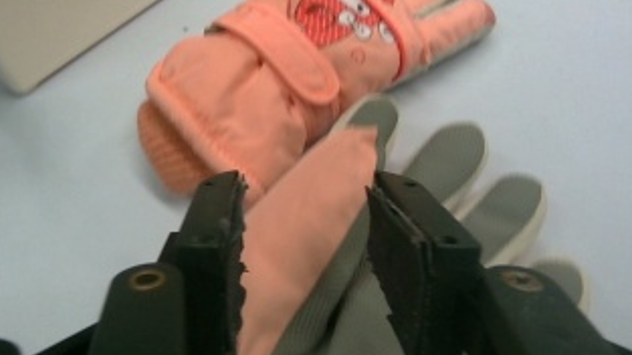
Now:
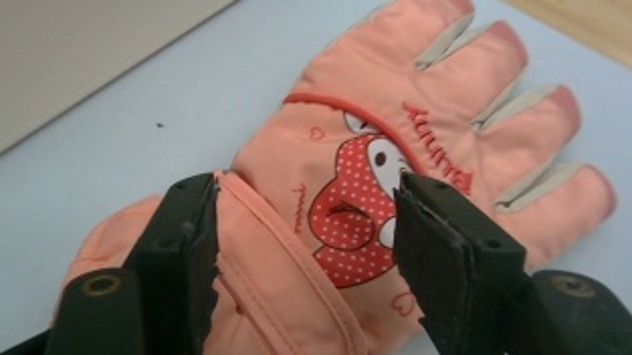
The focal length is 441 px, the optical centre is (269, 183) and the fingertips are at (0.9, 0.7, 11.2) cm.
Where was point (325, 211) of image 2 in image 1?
[304, 10]
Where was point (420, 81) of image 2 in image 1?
out of view
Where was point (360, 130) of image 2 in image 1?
out of view
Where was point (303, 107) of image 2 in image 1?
out of view
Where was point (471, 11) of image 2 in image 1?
out of view
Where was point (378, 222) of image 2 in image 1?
[336, 13]
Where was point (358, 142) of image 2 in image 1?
out of view
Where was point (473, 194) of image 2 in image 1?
[396, 6]
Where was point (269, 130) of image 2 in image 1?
out of view
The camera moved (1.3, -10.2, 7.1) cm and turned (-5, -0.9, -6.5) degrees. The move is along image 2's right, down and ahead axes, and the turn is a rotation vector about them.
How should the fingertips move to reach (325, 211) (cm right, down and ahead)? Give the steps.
Same point in image 1: (304, 10)
Lens distortion: small
Without the rotation = (304, 10) rotated by (5, 0.9, 6.5) degrees = (335, -31)
Parallax in y = -31 - 211 = -242 px
Pixels from centre = -31 - 183 = -214 px
Depth = (focal length × move down - pixels from centre × move ahead) / parallax = (441 × (-10.2) - (-214) × 7.1) / (-242) = (-4498.2 - (-1519.4)) / (-242) = -2978.8 / (-242) = 12.3 cm
Right of the camera = (x - centre x) × depth / focal length = (325 - 269) × 12.3 / 441 = 1.6 cm
Down from the camera = (y - centre y) × depth / focal length = (211 - 183) × 12.3 / 441 = 0.8 cm
Offset = (right, down, depth) - fingertips = (1.6, 0.8, 12.3) - (0.9, 0.7, 11.2) = (0.7, 0.1, 1.1) cm
Between the fingers? maybe
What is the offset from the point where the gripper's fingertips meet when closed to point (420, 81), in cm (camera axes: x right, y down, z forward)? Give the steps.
Same point in image 1: out of view, so can't triangulate
Depth by eye ≈ 14.7 cm
Right of the camera = (x - centre x) × depth / focal length = (420 - 269) × 14.7 / 441 = 5.0 cm
Down from the camera = (y - centre y) × depth / focal length = (81 - 183) × 14.7 / 441 = -3.4 cm
Offset = (right, down, depth) - fingertips = (5.0, -3.4, 14.7) - (0.9, 0.7, 11.2) = (4.1, -4.1, 3.5) cm
Between the fingers? no
